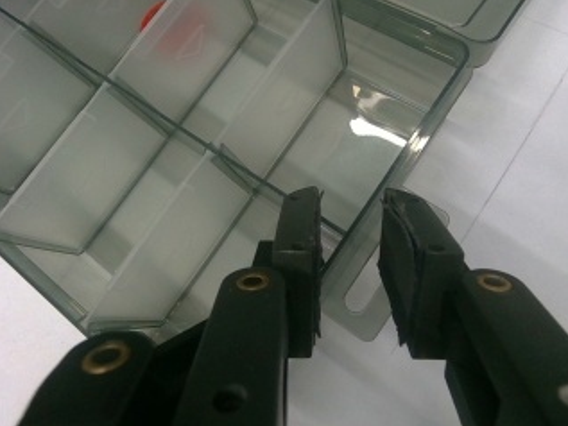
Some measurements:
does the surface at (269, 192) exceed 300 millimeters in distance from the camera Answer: No.
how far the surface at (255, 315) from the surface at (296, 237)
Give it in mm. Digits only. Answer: 21
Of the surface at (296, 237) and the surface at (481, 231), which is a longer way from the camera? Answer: surface at (481, 231)
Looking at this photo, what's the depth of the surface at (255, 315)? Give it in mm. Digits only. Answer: 63
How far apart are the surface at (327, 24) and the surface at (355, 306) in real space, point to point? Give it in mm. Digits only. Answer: 97
